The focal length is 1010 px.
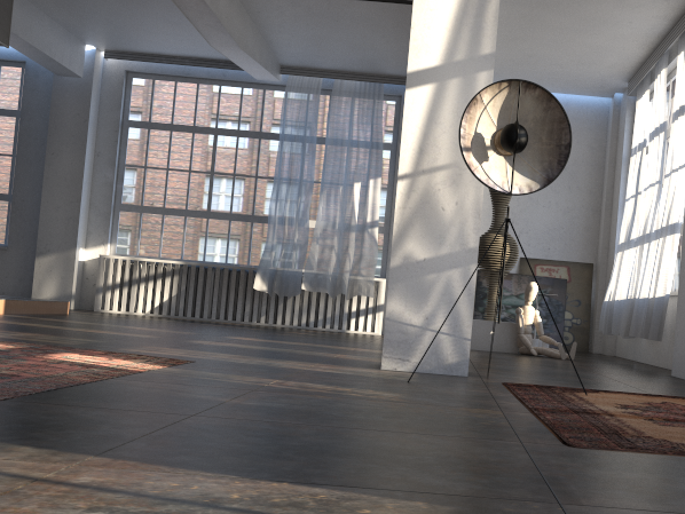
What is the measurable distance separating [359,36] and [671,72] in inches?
162

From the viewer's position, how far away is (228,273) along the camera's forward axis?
15703 millimetres

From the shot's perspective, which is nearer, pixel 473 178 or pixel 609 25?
pixel 473 178

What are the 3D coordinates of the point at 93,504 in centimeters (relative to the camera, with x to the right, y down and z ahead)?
(-46, 46, 195)

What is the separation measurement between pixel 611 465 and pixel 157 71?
46.8 feet

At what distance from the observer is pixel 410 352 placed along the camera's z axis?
22.3 feet

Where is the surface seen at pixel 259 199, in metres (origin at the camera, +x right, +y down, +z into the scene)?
(-1.26, -0.88, 16.00)

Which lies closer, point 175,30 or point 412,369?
point 412,369

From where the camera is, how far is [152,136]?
53.2 feet

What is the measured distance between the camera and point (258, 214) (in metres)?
16.0

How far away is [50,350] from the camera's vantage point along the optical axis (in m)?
5.86

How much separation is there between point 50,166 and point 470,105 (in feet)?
36.1

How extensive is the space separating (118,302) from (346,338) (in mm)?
4625

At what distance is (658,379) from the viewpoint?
8.40 meters

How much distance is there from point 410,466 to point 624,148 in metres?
12.7

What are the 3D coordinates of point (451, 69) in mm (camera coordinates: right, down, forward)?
(742, -1276, 6887)

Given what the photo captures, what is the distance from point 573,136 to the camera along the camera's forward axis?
15621 mm

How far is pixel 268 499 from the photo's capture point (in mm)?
2097

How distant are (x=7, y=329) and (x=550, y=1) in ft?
21.7

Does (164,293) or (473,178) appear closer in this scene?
(473,178)

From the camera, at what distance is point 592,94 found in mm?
15345

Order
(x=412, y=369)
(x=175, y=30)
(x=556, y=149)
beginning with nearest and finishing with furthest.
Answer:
1. (x=556, y=149)
2. (x=412, y=369)
3. (x=175, y=30)

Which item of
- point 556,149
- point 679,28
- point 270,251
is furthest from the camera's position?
point 270,251
